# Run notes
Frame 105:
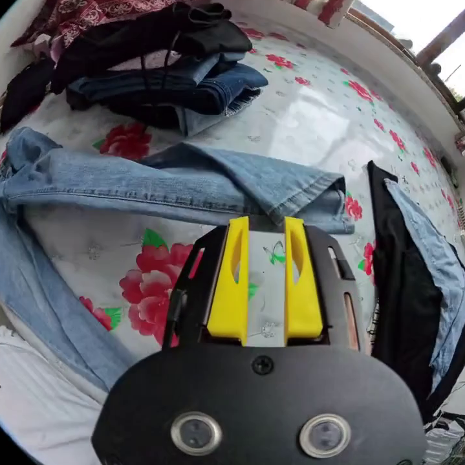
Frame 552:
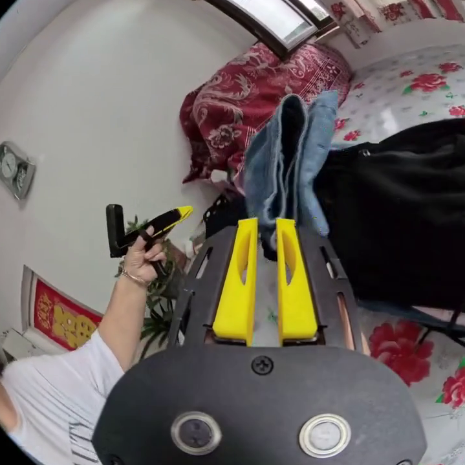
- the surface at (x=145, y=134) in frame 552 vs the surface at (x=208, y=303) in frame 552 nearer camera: the surface at (x=208, y=303) in frame 552
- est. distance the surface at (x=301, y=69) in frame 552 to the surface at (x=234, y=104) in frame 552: 43.5 centimeters
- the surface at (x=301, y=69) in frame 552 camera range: 65.9 centimeters
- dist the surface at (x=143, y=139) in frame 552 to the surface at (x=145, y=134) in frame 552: 2.8 centimeters
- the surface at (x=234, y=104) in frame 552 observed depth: 70.4 centimeters
